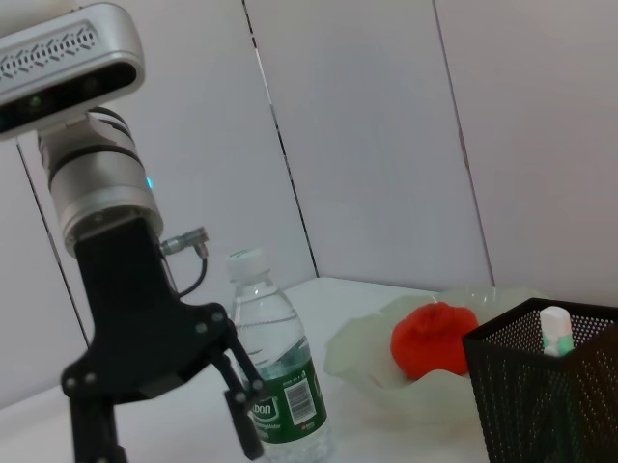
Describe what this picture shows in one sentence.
A robot arm with a black gripper is beside a clear plastic water bottle on a white surface, with a pale wavy-edged bowl holding a red item and a black mesh container nearby.

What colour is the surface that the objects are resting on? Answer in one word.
White

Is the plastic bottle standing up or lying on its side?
The plastic bottle is standing upright.

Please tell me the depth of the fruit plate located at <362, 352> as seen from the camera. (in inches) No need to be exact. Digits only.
22

